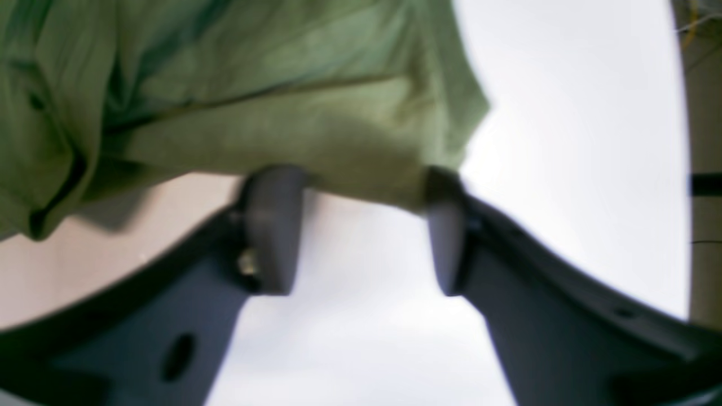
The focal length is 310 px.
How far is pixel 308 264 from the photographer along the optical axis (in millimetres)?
173

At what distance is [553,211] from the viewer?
0.594 feet

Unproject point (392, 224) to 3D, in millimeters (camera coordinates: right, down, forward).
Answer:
(17, 12, 176)

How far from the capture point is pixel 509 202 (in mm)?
179

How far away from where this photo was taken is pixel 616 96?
182 millimetres

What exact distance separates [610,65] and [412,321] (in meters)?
0.192

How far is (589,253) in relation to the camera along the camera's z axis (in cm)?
18.1

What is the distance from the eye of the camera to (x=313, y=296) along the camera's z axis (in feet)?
0.568

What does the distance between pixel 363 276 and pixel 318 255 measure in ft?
0.092

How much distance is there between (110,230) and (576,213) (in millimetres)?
259

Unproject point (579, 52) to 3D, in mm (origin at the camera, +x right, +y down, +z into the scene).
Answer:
(129, -90, 182)

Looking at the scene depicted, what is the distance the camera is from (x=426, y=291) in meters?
0.177

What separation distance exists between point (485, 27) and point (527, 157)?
80 millimetres

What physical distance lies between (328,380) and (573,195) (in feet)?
0.582

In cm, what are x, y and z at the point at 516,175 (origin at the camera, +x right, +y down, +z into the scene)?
(9.0, -1.6, 17.9)

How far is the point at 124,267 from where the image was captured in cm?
16.1

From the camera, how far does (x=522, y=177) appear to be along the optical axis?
0.589 ft

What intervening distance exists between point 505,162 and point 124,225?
0.212 metres
